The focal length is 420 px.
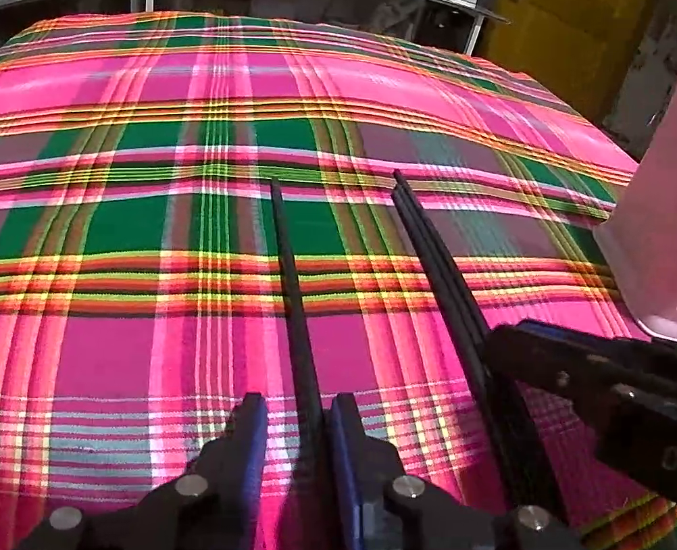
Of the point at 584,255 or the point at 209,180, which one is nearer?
the point at 209,180

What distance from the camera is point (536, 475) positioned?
0.125 meters

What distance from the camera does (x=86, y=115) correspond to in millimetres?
214

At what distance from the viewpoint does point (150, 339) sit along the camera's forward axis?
0.425ft

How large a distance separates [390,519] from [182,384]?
0.081 metres

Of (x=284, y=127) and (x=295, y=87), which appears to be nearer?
(x=284, y=127)

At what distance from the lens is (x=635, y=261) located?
8.50 inches

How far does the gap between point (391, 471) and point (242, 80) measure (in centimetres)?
27.8

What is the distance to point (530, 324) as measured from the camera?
150 millimetres

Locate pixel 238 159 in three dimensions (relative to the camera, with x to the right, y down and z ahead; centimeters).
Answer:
(-5.1, -6.0, 20.6)

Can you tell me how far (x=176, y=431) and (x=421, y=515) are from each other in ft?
0.256

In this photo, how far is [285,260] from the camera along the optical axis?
0.168 meters

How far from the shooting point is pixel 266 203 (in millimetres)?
189

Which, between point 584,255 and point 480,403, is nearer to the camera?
point 480,403

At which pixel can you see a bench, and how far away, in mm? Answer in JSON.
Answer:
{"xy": [43, 254], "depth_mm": 140}

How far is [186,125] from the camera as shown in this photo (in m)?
0.220

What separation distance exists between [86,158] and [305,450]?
0.181m

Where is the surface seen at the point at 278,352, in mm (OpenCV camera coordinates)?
(-20, 26, 139)
